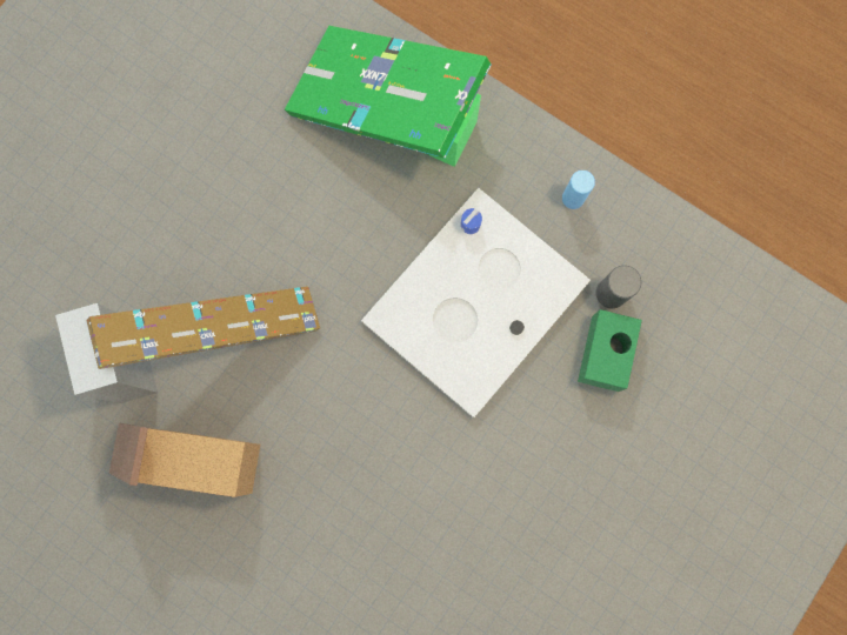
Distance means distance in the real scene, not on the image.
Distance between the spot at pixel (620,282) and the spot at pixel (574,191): 10.7 centimetres
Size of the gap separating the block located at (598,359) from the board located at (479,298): 2.6 centimetres
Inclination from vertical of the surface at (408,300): 90°
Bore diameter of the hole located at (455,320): 4.8 centimetres
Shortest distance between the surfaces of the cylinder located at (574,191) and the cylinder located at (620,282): 8.3 centimetres
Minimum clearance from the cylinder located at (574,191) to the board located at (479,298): 5.0 centimetres
